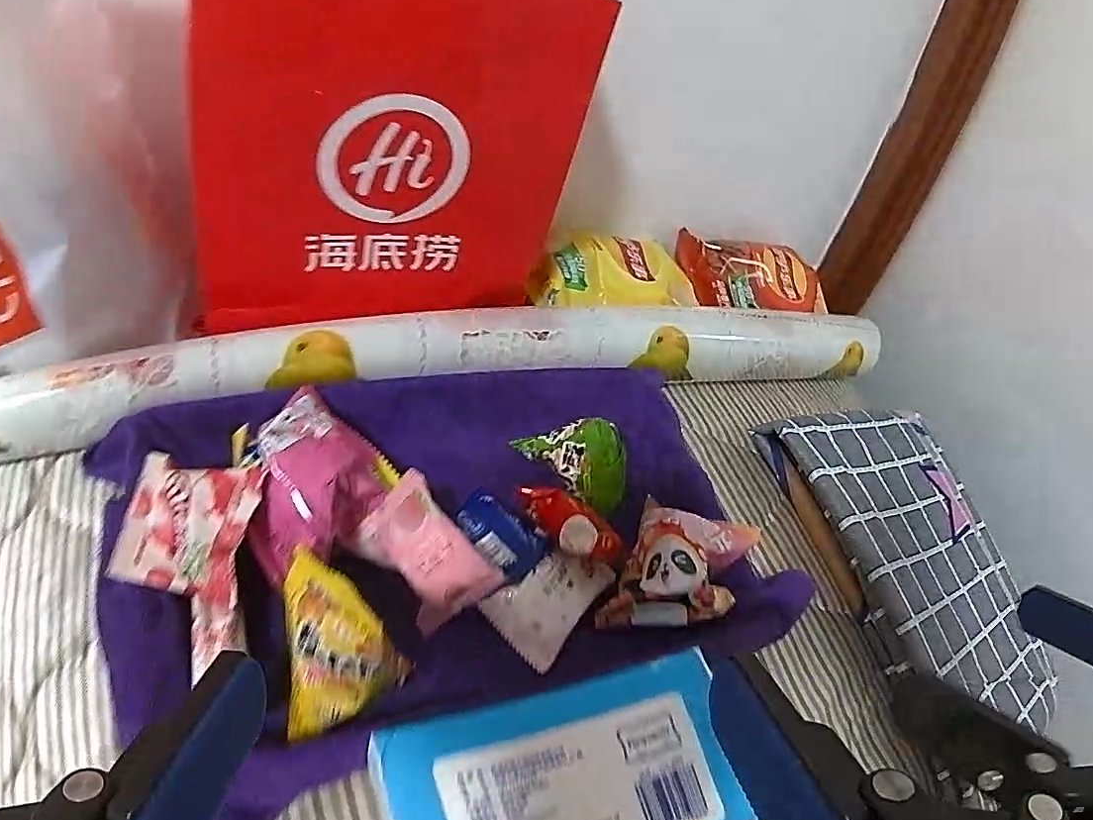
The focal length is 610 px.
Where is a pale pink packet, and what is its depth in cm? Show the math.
Position in the image: (407, 536)
Edge pixels: (379, 502), (465, 608)
Size in the image = sqrt((465 - 379)^2 + (608 - 502)^2) = 136 px
Actual size ≈ 6.8 cm
Depth = focal length * actual size / size in the image = 610 * 6.8 / 136 = 30.5 cm
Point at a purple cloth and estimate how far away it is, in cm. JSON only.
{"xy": [450, 428], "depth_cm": 38.3}
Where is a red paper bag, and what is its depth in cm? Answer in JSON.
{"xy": [390, 111], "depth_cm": 27.2}
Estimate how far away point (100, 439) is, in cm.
31.0
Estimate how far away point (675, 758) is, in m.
0.232
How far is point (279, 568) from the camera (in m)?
0.276
